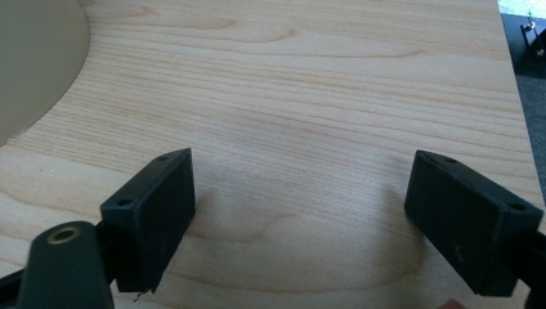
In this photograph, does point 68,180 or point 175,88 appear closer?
point 68,180

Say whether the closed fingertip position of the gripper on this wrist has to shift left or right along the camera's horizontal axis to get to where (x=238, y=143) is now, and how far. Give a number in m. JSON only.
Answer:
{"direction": "left", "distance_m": 0.023}

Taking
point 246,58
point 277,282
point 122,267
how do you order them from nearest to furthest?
point 122,267, point 277,282, point 246,58

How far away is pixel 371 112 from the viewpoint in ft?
0.400

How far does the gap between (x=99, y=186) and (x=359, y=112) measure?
110 millimetres

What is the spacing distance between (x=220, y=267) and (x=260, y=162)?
41 millimetres

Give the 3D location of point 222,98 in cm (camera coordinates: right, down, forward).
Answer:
(-2.3, -2.5, 12.7)

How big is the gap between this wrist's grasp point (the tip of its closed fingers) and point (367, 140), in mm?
33

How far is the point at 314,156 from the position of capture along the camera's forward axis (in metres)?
0.112

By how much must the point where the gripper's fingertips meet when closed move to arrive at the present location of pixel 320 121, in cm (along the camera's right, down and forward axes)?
(1.1, -2.0, 0.8)

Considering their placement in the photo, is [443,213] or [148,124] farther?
[148,124]

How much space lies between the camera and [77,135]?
11.8 cm

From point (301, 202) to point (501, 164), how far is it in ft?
0.265

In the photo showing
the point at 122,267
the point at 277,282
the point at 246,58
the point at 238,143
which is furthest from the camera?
the point at 246,58

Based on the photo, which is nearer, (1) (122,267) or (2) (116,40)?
(1) (122,267)

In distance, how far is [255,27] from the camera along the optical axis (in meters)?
0.149

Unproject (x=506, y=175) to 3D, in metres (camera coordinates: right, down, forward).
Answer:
(0.090, 0.008, 0.107)

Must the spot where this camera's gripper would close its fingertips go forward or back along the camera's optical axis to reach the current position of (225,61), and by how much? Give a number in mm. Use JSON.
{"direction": "forward", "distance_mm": 25}

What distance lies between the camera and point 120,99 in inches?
5.00

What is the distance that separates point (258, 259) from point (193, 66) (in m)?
0.095

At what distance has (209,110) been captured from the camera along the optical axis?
0.406 ft

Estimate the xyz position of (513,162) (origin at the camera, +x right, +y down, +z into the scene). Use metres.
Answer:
(0.095, 0.003, 0.110)

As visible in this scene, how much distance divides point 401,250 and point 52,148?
0.463 feet

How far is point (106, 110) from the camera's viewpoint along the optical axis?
12.4cm

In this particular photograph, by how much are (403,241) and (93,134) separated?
0.129 metres

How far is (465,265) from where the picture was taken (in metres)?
0.067

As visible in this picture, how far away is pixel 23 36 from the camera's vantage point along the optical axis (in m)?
0.106
